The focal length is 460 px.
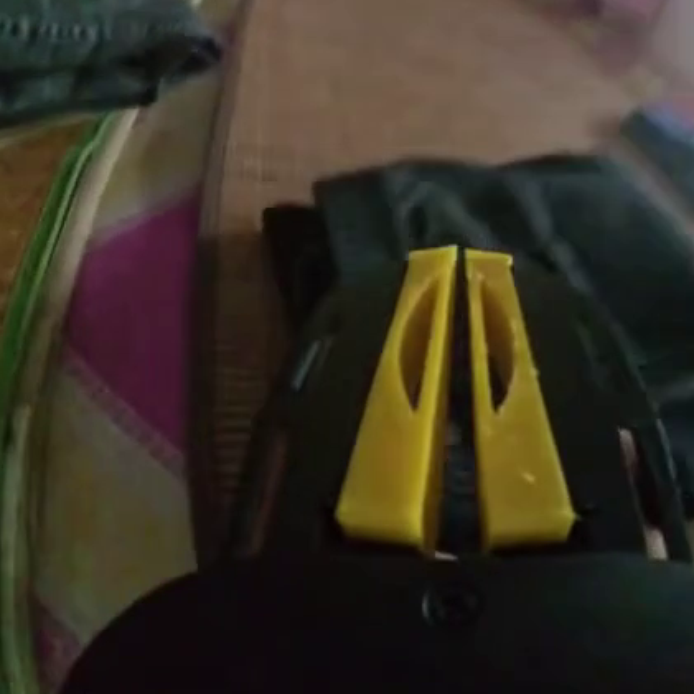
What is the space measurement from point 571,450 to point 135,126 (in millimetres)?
472

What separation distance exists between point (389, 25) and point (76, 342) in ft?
2.48

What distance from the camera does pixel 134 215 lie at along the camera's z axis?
35.4 centimetres

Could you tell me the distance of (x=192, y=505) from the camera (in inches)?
9.63

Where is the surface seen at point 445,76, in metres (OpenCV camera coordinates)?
(0.141, -0.419, 0.635)

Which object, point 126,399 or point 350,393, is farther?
point 126,399

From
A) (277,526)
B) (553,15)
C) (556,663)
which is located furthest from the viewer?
(553,15)

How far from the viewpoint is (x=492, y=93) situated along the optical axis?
0.65m

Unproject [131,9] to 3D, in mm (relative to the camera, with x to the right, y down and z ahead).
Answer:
(-201, -263, 311)

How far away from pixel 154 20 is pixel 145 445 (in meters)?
0.32

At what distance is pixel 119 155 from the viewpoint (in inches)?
14.97

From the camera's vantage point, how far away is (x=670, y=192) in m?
0.60

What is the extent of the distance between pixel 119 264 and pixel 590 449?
0.34m

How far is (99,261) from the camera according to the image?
32.5cm

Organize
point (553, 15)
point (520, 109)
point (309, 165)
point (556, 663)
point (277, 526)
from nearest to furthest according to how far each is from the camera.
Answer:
point (556, 663) → point (277, 526) → point (309, 165) → point (520, 109) → point (553, 15)

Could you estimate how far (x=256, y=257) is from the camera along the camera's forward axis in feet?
1.10

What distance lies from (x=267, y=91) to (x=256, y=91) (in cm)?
1.3

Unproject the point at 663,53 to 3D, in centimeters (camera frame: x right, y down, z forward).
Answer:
(129.9, -121.7, 138.2)

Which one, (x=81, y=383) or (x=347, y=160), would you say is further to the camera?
(x=347, y=160)

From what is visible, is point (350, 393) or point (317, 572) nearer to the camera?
point (317, 572)

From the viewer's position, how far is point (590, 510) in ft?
0.20

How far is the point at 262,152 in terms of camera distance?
1.343 feet

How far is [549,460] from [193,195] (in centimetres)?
37.4
